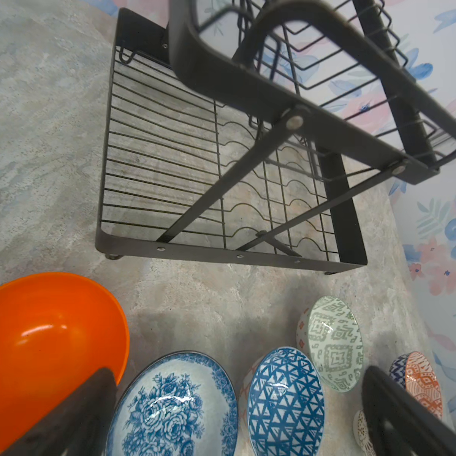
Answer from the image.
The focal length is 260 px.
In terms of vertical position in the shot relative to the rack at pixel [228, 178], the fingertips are further down.
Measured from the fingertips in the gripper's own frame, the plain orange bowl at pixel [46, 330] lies 0.163 meters to the left, 0.078 meters down and 0.102 meters forward.
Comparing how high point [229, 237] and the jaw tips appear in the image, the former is higher.
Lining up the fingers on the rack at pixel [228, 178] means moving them 0.005 meters to the left and 0.046 meters up.
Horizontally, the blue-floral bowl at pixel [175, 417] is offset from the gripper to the left.
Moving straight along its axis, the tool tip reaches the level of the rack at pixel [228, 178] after 0.097 meters.
